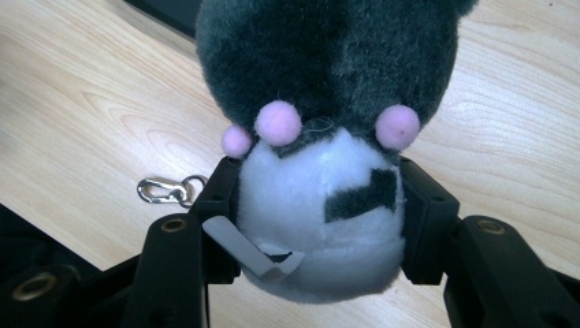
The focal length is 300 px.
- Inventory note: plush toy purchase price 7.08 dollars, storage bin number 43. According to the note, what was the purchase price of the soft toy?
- The soft toy's purchase price was 7.08 dollars.
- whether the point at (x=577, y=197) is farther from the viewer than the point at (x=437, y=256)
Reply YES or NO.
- YES
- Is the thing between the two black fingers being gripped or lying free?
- Gripped
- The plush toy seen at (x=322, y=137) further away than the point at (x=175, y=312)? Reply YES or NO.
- YES
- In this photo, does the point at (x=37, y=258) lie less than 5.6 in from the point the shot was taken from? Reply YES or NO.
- NO
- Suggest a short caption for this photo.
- Gripper holding a plush toy over a wooden table
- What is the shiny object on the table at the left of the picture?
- A metal clip
